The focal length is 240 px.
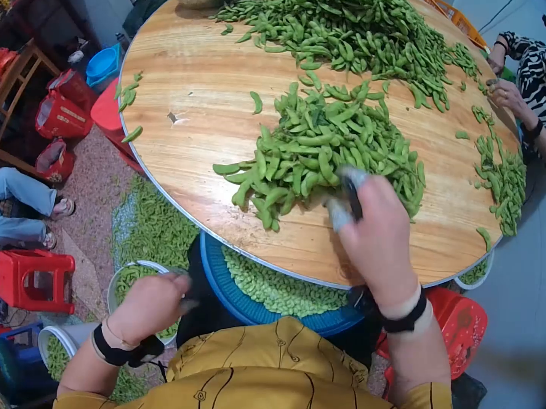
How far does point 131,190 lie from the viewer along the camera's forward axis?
3.749 feet

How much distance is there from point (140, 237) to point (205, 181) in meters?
0.973

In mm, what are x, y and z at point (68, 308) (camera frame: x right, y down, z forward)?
(-1257, 668, 934)

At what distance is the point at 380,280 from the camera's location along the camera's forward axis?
20.9cm

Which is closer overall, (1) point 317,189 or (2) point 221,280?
(1) point 317,189

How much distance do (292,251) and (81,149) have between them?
1.711 meters

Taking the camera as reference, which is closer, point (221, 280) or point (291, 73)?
point (291, 73)

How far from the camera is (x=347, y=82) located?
38.2 cm

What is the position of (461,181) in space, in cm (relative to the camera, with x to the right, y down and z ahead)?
(36.3, -4.1, 34.0)

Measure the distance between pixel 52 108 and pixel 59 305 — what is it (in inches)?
49.26

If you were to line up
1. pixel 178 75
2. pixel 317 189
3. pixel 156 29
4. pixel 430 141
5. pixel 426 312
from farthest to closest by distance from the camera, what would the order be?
pixel 156 29 > pixel 178 75 > pixel 430 141 > pixel 317 189 > pixel 426 312

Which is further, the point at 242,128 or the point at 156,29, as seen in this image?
the point at 156,29

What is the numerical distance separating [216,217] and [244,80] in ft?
0.820

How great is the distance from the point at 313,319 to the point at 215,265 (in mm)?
247

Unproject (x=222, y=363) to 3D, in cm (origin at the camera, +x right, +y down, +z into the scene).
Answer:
(-6.7, 23.1, 27.6)

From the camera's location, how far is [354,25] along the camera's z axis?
35.0cm

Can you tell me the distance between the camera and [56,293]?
2.904ft

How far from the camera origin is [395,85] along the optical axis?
384mm

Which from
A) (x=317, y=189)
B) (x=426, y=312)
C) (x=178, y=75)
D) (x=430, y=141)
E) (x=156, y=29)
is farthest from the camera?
(x=156, y=29)

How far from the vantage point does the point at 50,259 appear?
34.37 inches

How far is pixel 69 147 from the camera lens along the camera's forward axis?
1.199 meters

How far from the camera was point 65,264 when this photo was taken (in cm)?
96.6

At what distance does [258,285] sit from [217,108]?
0.376m
